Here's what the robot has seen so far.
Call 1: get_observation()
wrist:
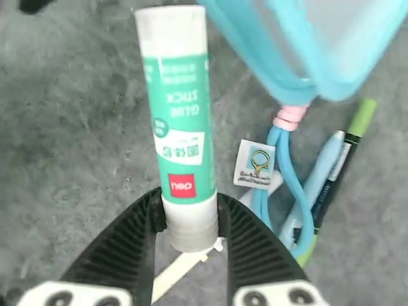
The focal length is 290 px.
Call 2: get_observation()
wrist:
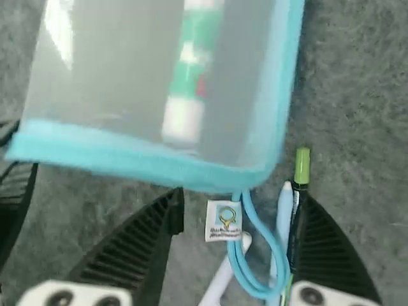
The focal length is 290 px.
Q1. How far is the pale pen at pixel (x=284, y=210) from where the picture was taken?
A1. 8.4 inches

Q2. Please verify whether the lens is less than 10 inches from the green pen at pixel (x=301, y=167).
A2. yes

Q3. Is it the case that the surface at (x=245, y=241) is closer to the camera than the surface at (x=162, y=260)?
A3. no

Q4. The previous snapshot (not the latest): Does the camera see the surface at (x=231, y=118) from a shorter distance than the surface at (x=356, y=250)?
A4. yes

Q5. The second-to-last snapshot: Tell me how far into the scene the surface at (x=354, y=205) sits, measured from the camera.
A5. 8.4 inches

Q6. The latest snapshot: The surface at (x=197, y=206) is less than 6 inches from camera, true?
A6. no

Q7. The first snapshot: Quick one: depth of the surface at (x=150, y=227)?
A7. 4.1 inches

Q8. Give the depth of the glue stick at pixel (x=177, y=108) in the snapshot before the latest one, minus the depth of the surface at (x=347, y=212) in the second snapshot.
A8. -5.0 inches

